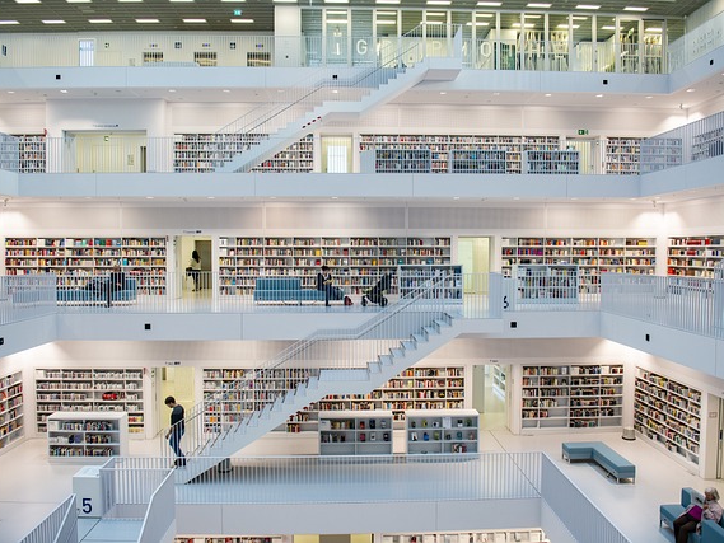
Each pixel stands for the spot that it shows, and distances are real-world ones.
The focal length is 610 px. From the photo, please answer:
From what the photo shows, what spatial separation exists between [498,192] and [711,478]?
22.1ft

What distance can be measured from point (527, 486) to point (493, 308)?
10.1 feet

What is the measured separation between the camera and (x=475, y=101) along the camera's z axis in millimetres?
14662

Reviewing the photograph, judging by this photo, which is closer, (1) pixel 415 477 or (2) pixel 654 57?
(1) pixel 415 477

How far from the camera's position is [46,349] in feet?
43.7

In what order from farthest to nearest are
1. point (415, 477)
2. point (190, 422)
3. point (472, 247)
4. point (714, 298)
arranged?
point (472, 247) → point (190, 422) → point (415, 477) → point (714, 298)

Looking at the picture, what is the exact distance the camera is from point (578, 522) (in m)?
8.21

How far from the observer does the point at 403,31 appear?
15.9 metres

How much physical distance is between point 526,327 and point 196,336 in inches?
249

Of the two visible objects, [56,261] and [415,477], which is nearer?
[415,477]

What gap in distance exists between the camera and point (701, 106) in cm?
1455

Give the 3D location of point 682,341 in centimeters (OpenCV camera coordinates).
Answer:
(476, 104, 894)

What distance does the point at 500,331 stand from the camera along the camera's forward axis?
36.1 feet

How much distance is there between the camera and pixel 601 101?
47.9ft

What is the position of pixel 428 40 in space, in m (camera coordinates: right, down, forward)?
(1.57, -5.49, 14.34)

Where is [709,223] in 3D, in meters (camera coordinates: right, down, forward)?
(7.54, -1.05, 13.06)

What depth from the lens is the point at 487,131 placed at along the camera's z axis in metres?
15.0

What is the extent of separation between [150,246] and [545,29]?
11277 mm

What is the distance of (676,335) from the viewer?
9.11 meters

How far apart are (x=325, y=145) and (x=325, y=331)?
6.19 metres

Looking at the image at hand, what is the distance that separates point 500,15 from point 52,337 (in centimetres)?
1291

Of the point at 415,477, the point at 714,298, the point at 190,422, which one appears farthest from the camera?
the point at 190,422

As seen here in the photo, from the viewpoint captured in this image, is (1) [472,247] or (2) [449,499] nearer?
(2) [449,499]
